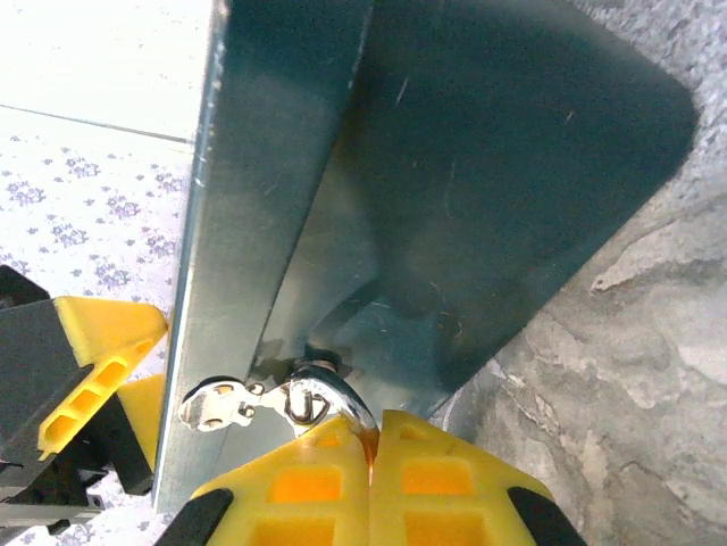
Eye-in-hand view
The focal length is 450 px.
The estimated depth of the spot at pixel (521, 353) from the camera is 10.2cm.
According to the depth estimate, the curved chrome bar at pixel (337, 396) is 8.5cm from the camera.
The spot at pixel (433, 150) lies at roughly 6.3cm from the camera.
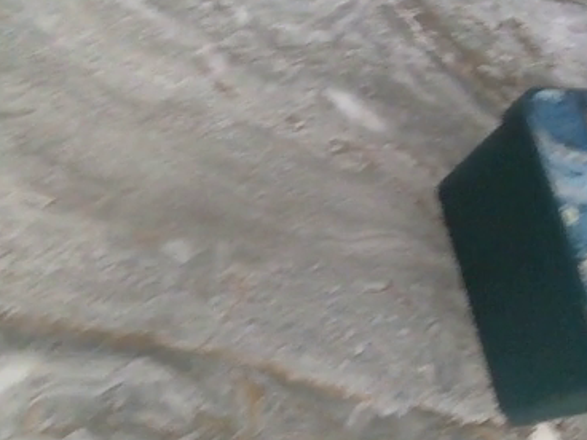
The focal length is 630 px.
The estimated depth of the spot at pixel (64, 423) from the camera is 21.6cm.
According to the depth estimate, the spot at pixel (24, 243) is 23.8cm from the camera.
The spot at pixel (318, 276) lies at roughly 26.5cm from the camera.
